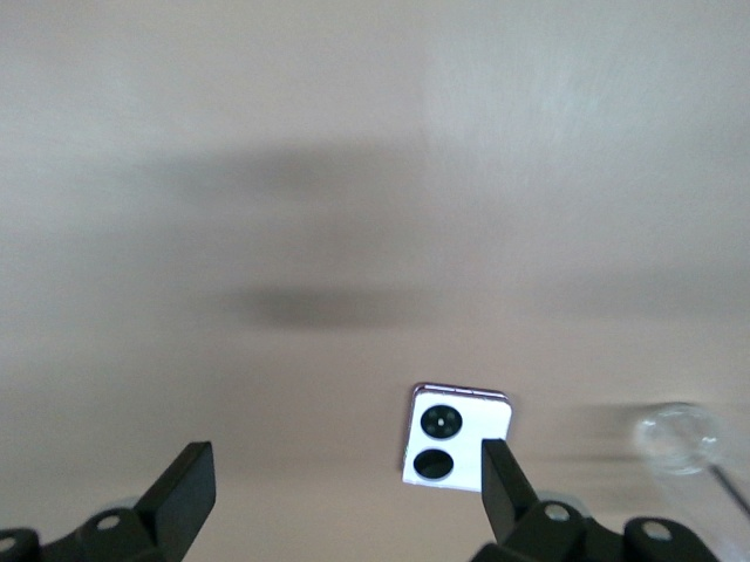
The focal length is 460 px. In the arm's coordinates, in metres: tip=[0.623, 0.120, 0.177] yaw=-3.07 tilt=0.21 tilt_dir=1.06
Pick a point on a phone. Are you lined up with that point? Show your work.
Phone: pixel (456, 439)
Spot straight below the gripper: (389, 290)
Offset right in the image ≈ 0.054 m
Offset up in the image ≈ -0.123 m
Image right, in the arm's axes = (cos(yaw), sin(yaw)) = (cos(-3.07), sin(-3.07)) = (-0.997, -0.072)
Image up, in the arm's axes = (-sin(yaw), cos(yaw)) = (0.072, -0.997)
Move = offset right * image right + offset up * image up = 0.054 * (-0.997, -0.072) + (-0.123) * (0.072, -0.997) = (-0.063, 0.119) m
Target = tip + move = (0.623, 0.120) + (-0.063, 0.119) = (0.560, 0.239) m
Length of the move = sqrt((-0.063)^2 + 0.119^2) = 0.135 m
Lined up (within 0.02 m)? 0.135 >= 0.02, so no
